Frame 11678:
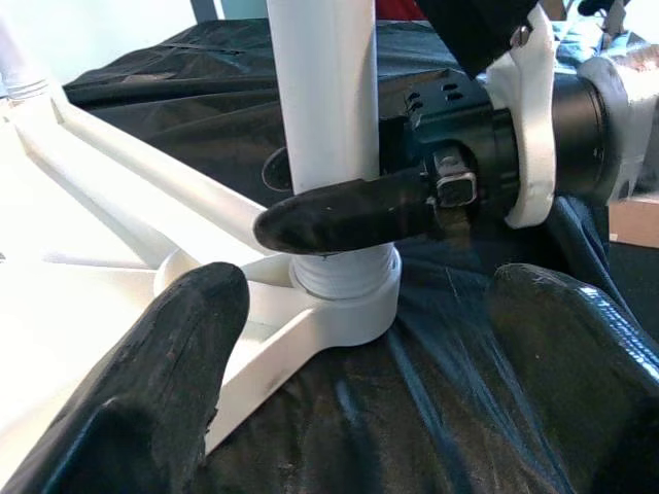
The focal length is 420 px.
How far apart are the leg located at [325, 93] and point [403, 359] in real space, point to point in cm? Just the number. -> 12.8
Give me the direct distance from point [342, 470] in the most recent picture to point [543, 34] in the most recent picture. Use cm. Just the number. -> 17.0
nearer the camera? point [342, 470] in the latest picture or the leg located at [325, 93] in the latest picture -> leg located at [325, 93] in the latest picture
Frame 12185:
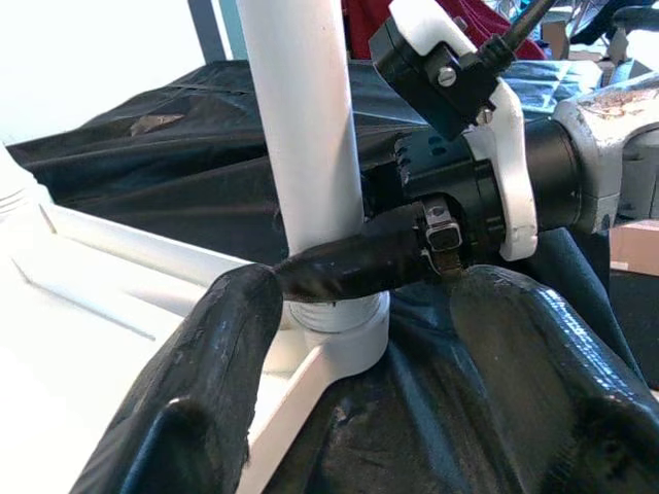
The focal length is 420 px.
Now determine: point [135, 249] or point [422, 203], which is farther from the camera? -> point [135, 249]
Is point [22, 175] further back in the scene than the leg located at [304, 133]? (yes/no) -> yes
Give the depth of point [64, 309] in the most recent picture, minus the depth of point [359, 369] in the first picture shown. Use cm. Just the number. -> 6.8
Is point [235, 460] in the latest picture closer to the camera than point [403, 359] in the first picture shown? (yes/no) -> yes
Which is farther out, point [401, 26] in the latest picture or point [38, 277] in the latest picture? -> point [38, 277] in the latest picture
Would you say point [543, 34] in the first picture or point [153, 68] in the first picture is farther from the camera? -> point [153, 68] in the first picture
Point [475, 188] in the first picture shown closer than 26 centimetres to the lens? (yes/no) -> yes
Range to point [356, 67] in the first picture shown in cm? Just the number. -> 14.0
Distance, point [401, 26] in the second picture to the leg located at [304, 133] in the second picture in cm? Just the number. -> 4.7
